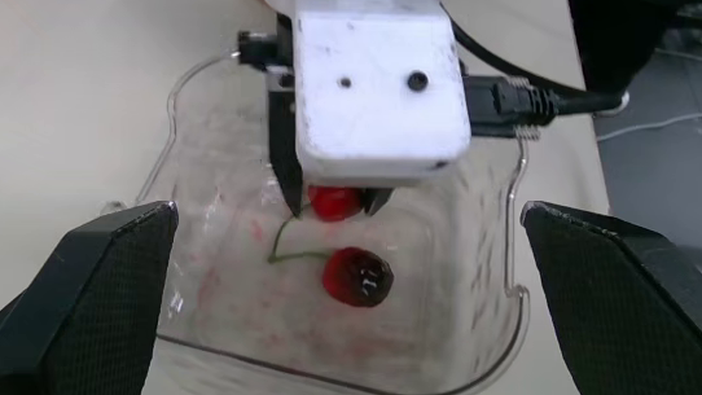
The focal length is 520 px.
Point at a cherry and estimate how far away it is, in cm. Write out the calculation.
Position in the image: (359, 277)
Edges: (327, 265), (391, 291)
Size in the image = √((391 - 327)² + (291 - 265)²) = 69 px
Physical size ≈ 3.2 cm
Distance = focal length × physical size / size in the image = 520 × 3.2 / 69 = 24.1 cm
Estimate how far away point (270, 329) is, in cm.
23.7
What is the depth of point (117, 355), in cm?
7.1
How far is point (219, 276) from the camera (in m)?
0.254
